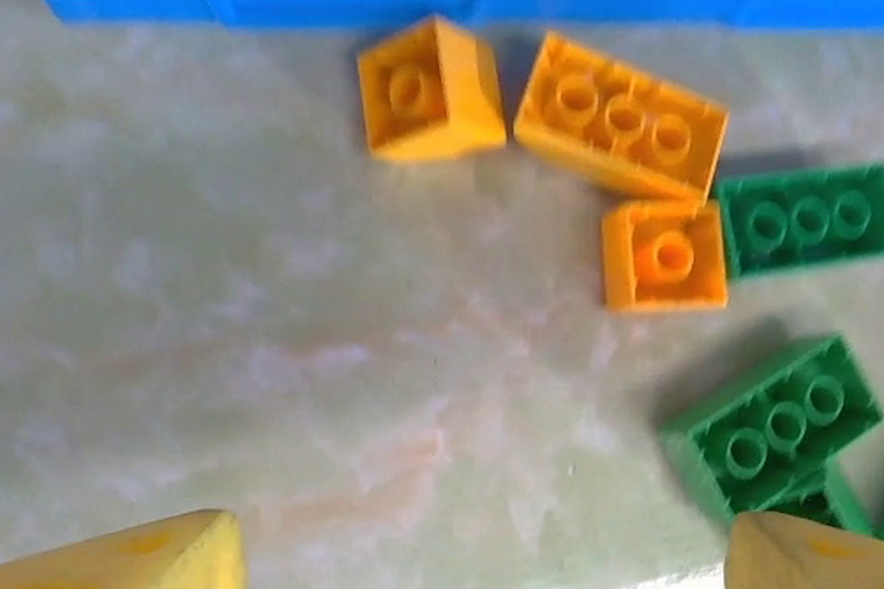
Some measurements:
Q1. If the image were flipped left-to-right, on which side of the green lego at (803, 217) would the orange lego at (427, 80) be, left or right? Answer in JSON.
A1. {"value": "right"}

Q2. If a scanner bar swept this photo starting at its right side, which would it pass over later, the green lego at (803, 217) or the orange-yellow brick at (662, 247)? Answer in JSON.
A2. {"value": "the orange-yellow brick"}

